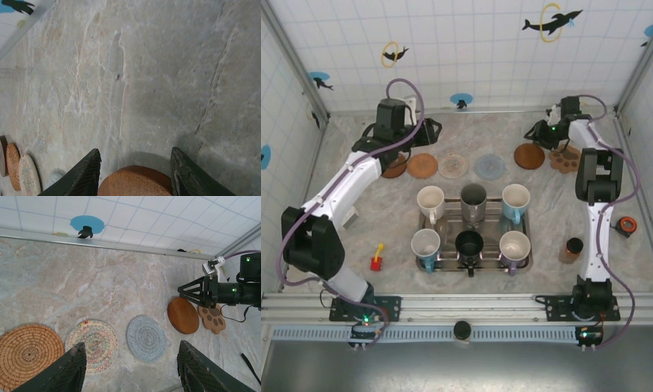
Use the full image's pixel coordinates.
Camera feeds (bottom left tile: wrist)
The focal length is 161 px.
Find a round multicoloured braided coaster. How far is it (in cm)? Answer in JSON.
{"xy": [92, 341], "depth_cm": 32.1}
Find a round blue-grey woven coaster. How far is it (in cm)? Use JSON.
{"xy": [146, 337], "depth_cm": 37.8}
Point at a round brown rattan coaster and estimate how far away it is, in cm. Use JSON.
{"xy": [26, 353], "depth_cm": 26.6}
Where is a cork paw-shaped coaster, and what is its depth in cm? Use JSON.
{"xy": [212, 318], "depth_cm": 51.3}
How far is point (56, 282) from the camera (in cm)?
34.8
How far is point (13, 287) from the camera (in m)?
0.307
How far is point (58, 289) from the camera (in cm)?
34.4
